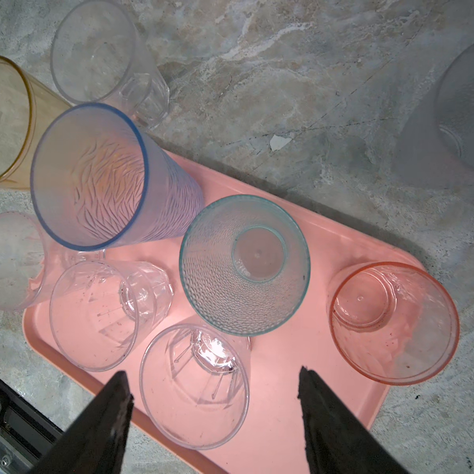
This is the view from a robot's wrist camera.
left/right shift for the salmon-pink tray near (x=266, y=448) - Right 5.6 cm
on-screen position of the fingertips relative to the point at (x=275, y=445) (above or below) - Above
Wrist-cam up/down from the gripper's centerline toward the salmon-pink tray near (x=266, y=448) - Down
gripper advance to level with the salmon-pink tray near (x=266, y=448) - 8.7 cm
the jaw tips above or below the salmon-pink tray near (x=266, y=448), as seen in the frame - Above
